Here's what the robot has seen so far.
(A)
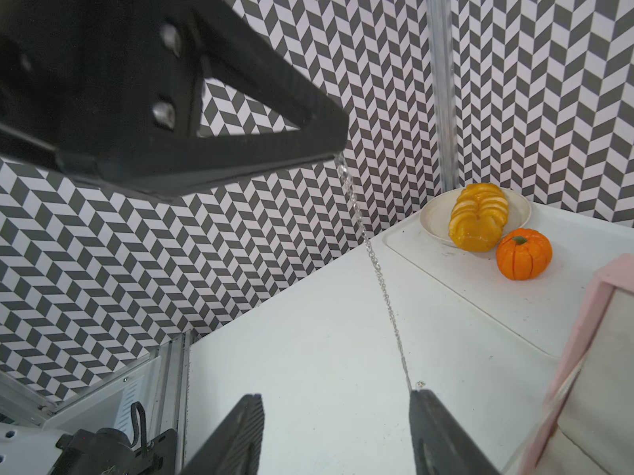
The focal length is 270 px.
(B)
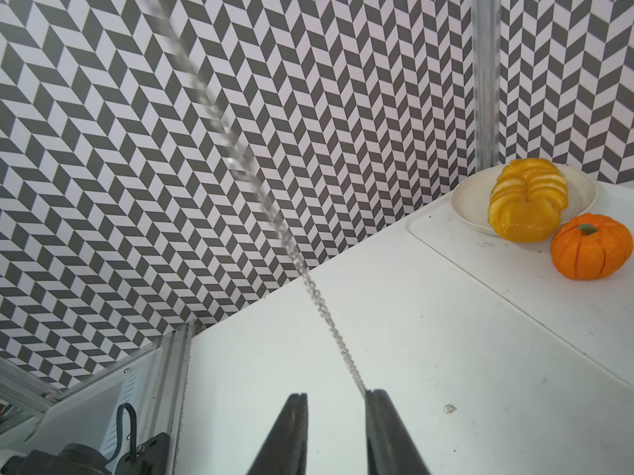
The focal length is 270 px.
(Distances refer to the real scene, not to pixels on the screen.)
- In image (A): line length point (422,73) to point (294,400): 63.2 cm
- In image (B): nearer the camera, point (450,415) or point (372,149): point (450,415)
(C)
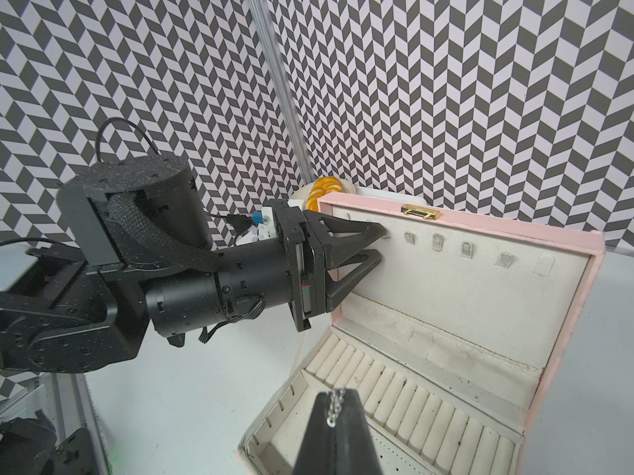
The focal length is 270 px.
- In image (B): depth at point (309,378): 35.8 cm
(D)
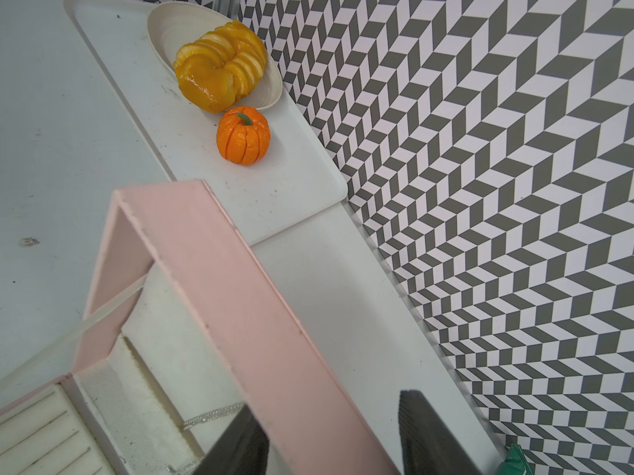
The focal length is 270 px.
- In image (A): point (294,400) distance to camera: 38.3 cm
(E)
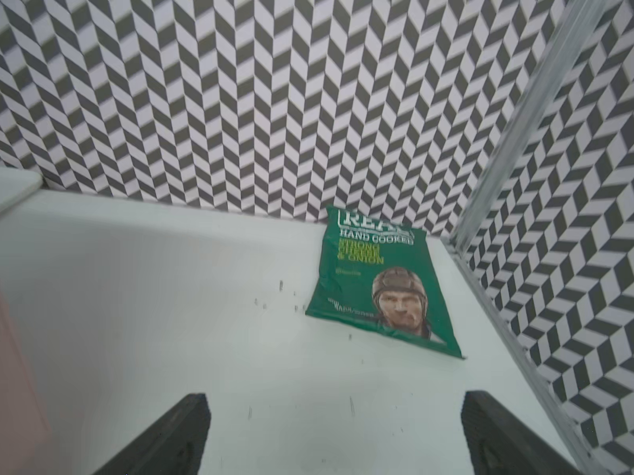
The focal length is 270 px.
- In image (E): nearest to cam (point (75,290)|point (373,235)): point (75,290)
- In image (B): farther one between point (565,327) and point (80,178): point (80,178)
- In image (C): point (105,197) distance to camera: 15.0 cm
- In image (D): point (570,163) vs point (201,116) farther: point (201,116)
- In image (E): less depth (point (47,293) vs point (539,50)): point (47,293)
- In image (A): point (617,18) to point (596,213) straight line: 25.1 cm
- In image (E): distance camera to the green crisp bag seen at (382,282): 36.6 cm
